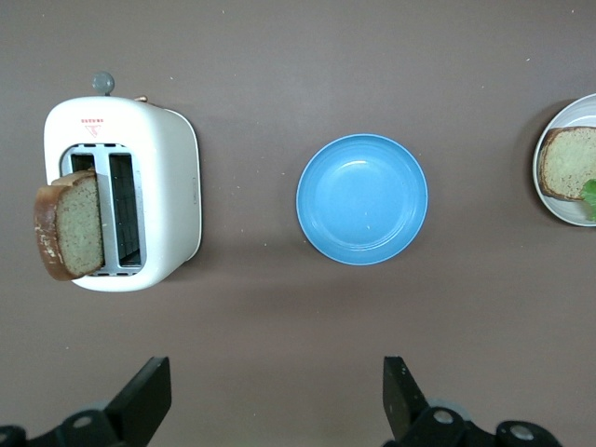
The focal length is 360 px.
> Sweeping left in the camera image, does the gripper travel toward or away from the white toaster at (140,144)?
Toward.
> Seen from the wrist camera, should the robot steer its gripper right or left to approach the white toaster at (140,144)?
Left.
